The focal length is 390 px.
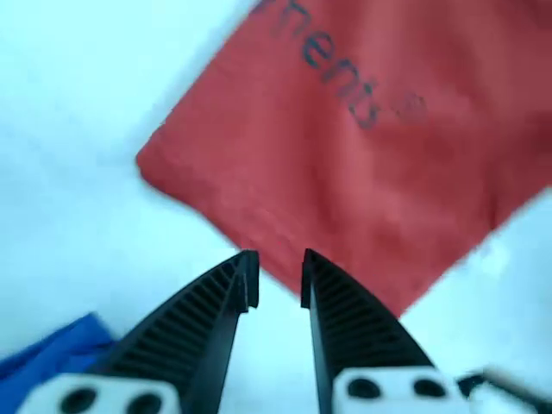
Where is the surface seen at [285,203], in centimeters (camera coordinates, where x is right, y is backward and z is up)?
(0.4, -19.2, 0.1)

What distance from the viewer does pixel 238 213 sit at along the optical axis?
190 mm

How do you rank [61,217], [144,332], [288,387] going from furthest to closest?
[288,387], [61,217], [144,332]

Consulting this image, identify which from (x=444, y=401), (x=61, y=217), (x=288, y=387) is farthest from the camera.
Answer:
(x=288, y=387)

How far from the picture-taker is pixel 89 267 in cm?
19.9

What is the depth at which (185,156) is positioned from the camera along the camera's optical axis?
175 mm

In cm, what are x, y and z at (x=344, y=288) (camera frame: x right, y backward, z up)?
(1.9, -11.0, -2.3)

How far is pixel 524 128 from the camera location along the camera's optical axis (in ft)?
0.607

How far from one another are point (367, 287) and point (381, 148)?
7.7cm

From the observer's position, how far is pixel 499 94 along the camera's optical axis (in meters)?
0.180

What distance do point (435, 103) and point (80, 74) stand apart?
0.155m

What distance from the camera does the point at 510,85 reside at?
0.179m

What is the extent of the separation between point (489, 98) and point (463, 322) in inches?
4.89

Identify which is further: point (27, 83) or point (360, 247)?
point (360, 247)

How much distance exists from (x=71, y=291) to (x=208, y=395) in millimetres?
149

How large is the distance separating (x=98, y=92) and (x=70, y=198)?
5.3cm

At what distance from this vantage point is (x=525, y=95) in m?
0.181

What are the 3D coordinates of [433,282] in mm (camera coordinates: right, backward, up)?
(85, -212, -41)

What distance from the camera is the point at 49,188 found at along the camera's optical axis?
0.587 ft

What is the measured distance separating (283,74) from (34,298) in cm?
17.2

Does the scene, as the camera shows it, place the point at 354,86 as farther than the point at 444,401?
Yes

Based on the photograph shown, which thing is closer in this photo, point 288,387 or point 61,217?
point 61,217

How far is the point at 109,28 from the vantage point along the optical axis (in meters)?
0.152
